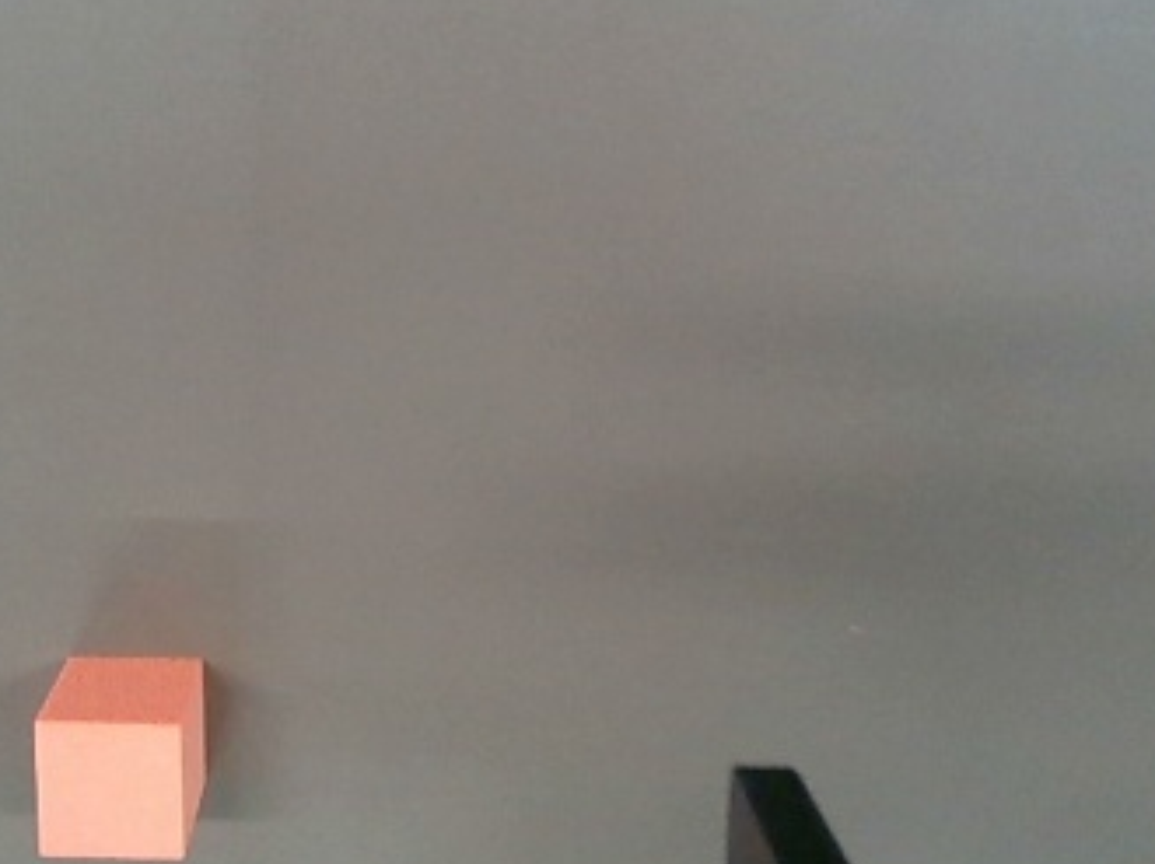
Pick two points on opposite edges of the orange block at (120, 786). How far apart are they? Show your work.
Physical size ≈ 8.2 cm
Opposite edges: (120, 659), (120, 858)
Size in the image = 858 − 659 = 199 px
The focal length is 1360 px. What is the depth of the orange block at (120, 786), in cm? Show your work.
Depth = focal length × physical size ÷ size in the image = 1360 × 8.2 ÷ 199 = 56.0 cm
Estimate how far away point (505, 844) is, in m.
0.63
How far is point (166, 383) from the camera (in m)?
0.58
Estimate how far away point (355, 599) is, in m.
0.60
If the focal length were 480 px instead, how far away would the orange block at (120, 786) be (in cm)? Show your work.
Depth = focal length × physical size ÷ size in the image = 480 × 8.2 ÷ 199 = 19.8 cm
